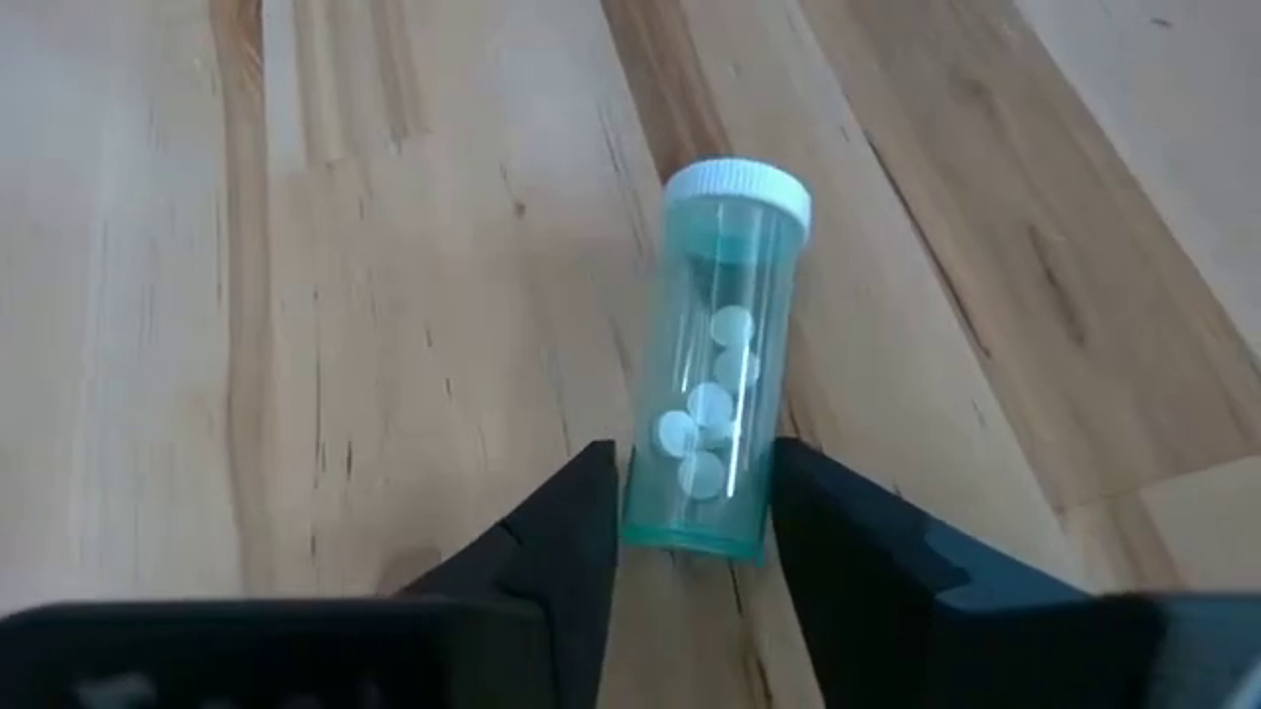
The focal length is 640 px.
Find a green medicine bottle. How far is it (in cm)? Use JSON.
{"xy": [733, 203], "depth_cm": 10.0}
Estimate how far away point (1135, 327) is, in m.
0.112
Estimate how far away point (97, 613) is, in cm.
3.5
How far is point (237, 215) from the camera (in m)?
0.146
